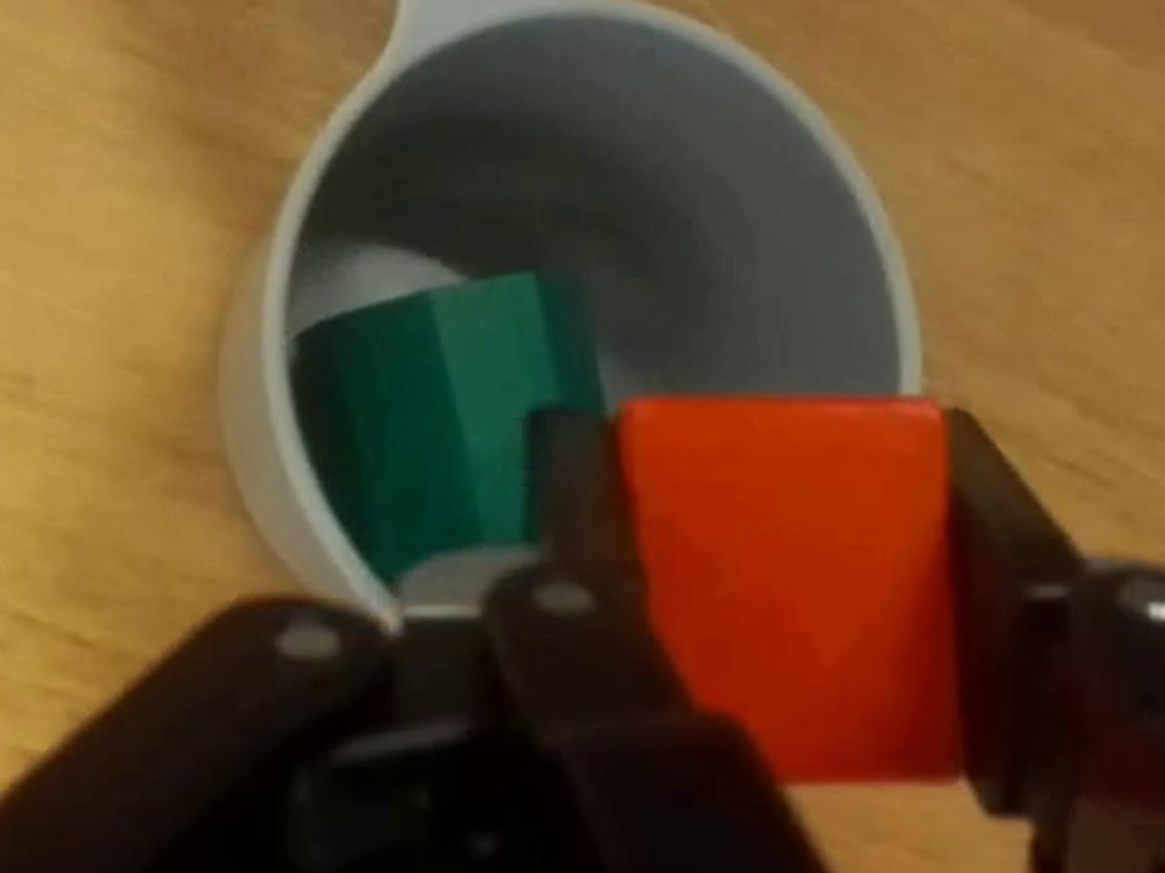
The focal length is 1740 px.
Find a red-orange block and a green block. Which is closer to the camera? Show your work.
Red-orange block: pixel (779, 482), depth ≈ 15.5 cm
Green block: pixel (433, 368), depth ≈ 23.5 cm
Compare the depths: 15.5 < 23.5
Closer to the camera: red-orange block
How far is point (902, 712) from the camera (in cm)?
15.1
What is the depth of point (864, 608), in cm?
15.2
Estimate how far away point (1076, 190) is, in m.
0.309
